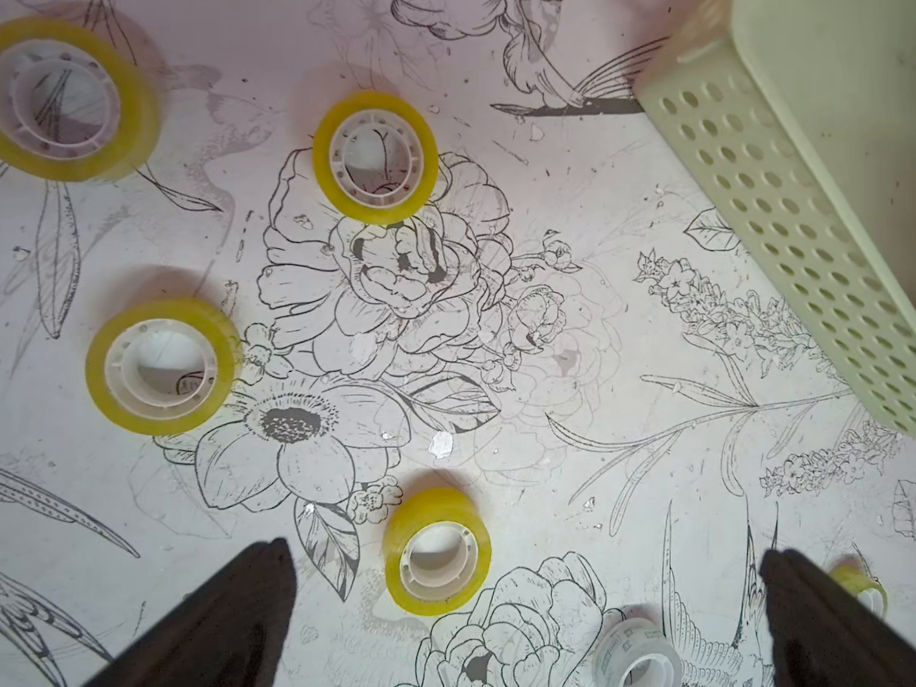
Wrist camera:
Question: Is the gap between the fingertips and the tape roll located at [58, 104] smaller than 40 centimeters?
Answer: yes

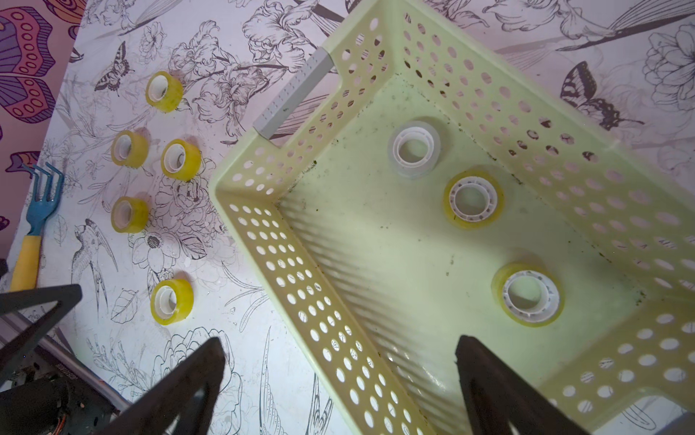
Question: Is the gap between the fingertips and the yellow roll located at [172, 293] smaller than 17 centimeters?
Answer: no

